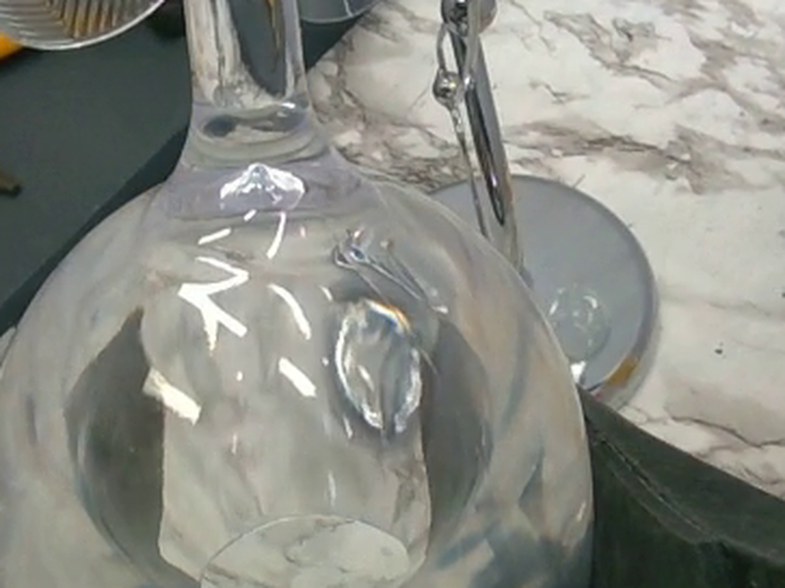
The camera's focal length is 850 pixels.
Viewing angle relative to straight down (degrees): 32
